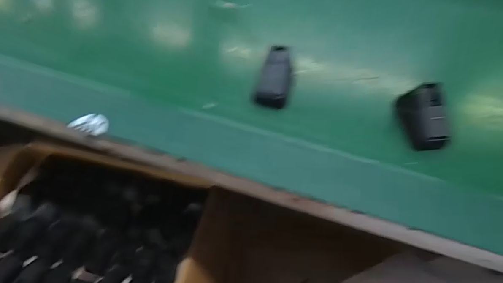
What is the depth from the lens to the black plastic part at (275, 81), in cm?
35.7
